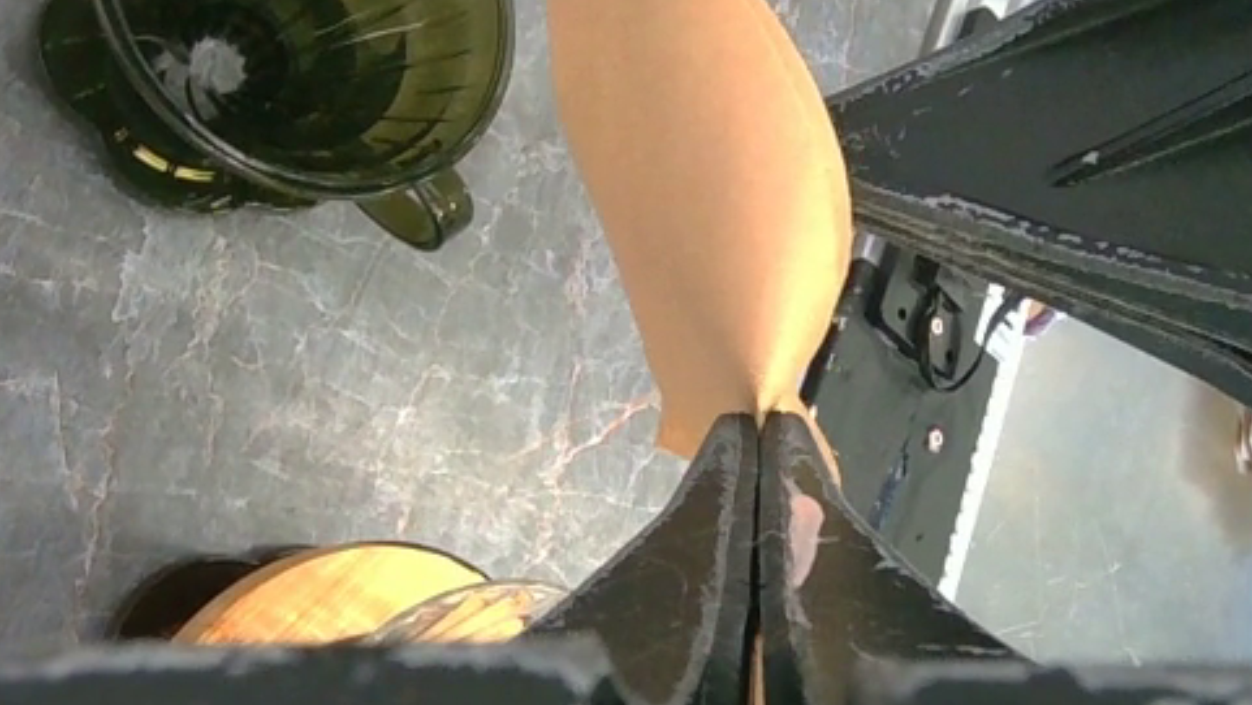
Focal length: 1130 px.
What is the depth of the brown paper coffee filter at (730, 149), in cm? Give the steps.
Physical size: about 3.4 cm
Endpoints: (591, 192), (828, 120)
Size in the image = sqrt((828 - 591)^2 + (192 - 120)^2) = 248 px
Depth = focal length * physical size / size in the image = 1130 * 3.4 / 248 = 15.5 cm
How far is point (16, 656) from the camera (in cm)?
28.7
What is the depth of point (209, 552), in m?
0.322
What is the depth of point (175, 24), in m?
0.315
